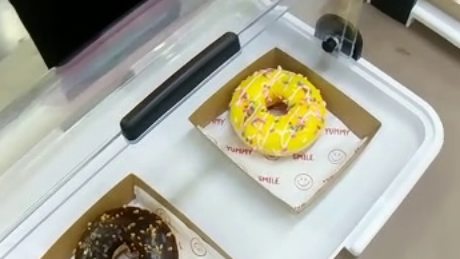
**To line the chocolate nut donut located at (132,230) up vertically with the yellow donut located at (278,111) in the picture, must the chocolate nut donut located at (132,230) slide to the left?**
no

**Taking x as the pixel column, increasing rightward, which object would argmin over x return: the yellow donut located at (278,111) or the chocolate nut donut located at (132,230)?**
the chocolate nut donut

**If you pan a magnifier upward starting at the photo's bottom edge, which of the chocolate nut donut located at (132,230) or the yellow donut located at (278,111) does it pass over first?**
the chocolate nut donut

